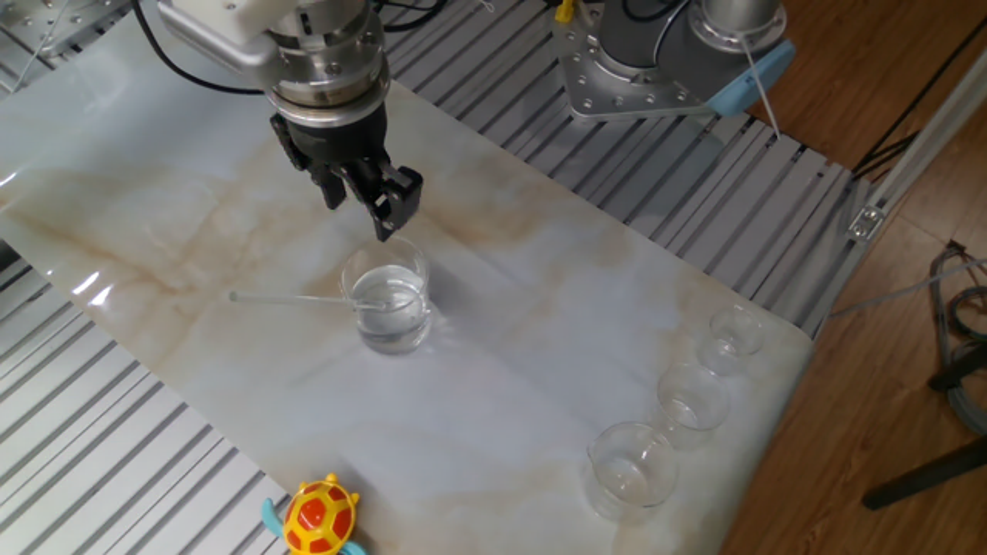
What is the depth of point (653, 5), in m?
0.903
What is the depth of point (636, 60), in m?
0.983
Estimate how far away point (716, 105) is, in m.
0.900
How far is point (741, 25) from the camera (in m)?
0.804
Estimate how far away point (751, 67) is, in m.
0.847
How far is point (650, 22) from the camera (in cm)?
91.3
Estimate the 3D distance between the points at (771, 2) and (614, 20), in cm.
23.3
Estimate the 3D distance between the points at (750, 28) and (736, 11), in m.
0.030
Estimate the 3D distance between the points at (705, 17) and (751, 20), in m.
0.056
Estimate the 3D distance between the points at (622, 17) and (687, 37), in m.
0.103
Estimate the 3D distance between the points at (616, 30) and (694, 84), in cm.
13.8
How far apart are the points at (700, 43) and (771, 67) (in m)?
0.089
